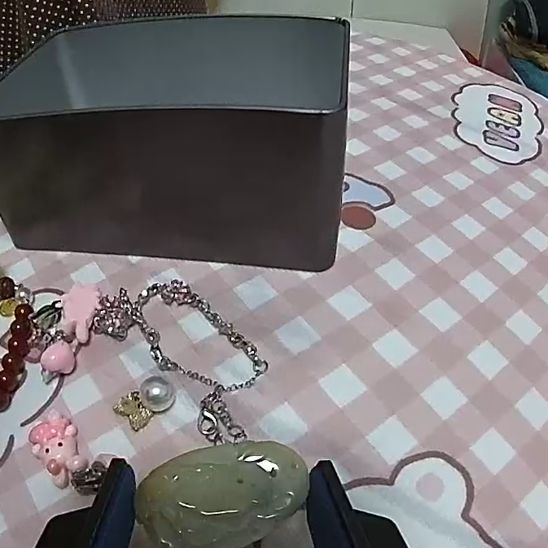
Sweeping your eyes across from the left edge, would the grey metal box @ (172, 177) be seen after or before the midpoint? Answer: before
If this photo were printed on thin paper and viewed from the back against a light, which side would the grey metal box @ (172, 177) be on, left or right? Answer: right
